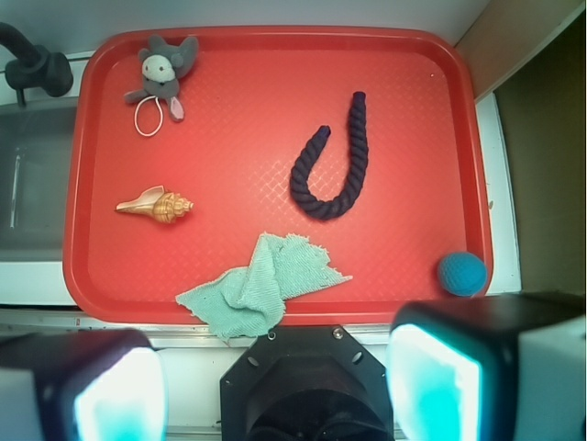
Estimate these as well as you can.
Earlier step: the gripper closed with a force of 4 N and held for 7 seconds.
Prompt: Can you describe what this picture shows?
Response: A robot gripper's camera looks down at a red tray holding a few small items, with a grey sink and a black tap at the left.

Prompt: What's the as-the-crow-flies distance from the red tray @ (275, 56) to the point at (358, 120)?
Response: 0.108 meters

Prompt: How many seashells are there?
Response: There is one seashell.

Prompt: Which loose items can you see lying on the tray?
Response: Plush toy, shell, rope, cloth, blue ball

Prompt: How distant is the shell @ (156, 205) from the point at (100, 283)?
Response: 0.098 meters

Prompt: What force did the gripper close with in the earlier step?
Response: 4 N

